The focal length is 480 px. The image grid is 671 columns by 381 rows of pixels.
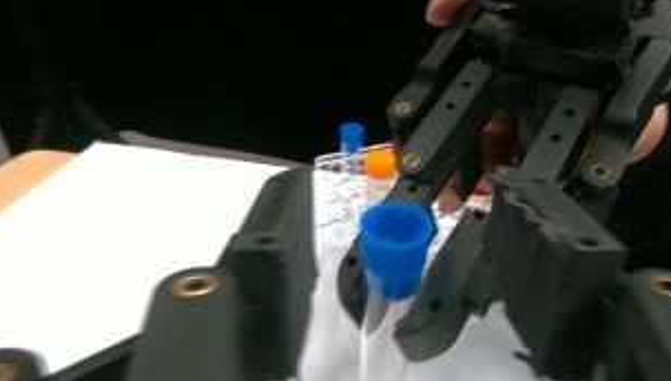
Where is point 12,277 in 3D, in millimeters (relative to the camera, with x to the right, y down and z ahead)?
(-259, 70, 397)

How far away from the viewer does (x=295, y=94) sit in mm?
1177

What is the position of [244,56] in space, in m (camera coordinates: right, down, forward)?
(-0.215, -0.321, 1.161)

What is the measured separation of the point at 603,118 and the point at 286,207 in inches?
3.89

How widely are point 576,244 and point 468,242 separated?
0.194 feet

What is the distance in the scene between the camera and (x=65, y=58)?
132.1 centimetres

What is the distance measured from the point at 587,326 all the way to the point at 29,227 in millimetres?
498

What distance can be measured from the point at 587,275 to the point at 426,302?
58mm

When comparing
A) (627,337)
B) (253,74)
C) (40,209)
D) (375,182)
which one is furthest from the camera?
(253,74)

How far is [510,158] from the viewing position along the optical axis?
18.3 cm

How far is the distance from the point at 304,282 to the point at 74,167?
0.53 metres

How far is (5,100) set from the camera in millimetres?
1352

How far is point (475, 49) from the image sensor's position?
167mm

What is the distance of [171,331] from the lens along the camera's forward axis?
64 millimetres

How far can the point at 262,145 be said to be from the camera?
51.24 inches

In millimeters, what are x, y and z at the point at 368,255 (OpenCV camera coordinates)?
(8, 15, 108)

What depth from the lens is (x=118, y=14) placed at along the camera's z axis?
1.20 m

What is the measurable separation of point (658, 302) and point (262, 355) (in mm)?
61

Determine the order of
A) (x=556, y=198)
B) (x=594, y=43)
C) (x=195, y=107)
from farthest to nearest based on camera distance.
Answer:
1. (x=195, y=107)
2. (x=594, y=43)
3. (x=556, y=198)

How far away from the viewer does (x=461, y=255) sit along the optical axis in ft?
0.41

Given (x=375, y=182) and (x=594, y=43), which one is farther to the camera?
(x=375, y=182)

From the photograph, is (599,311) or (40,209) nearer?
(599,311)

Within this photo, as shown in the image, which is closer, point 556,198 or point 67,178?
point 556,198
